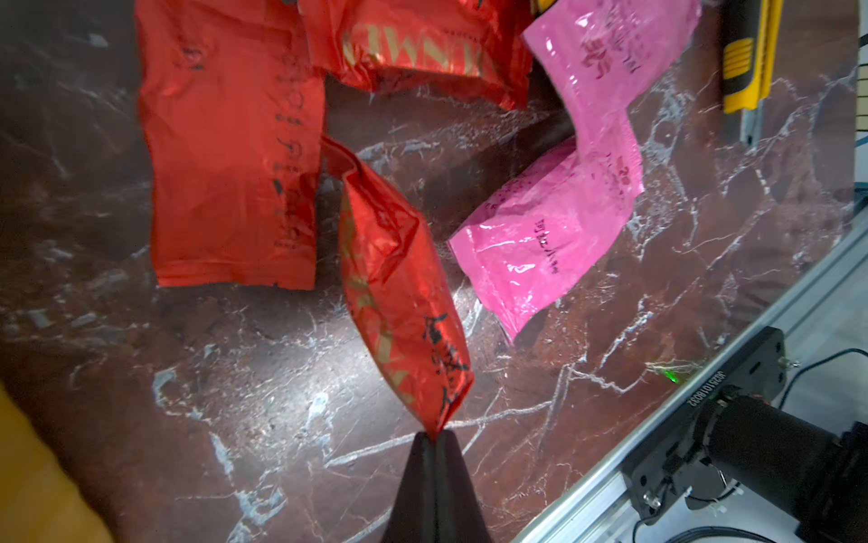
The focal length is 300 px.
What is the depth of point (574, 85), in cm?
12.3
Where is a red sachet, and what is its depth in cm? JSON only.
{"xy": [399, 298], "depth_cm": 8.1}
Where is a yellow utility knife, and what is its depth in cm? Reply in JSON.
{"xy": [752, 17], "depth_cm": 18.8}
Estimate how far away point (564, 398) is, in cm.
21.1
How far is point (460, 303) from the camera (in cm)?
16.9
